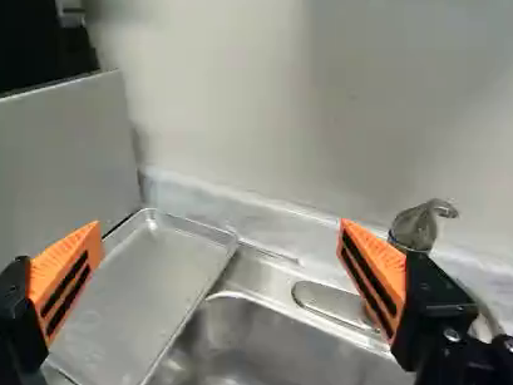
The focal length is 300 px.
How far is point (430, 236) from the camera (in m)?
0.347
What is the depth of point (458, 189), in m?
0.417
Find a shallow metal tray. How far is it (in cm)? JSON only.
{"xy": [164, 260], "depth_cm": 55.2}
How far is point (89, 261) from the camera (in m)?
0.167
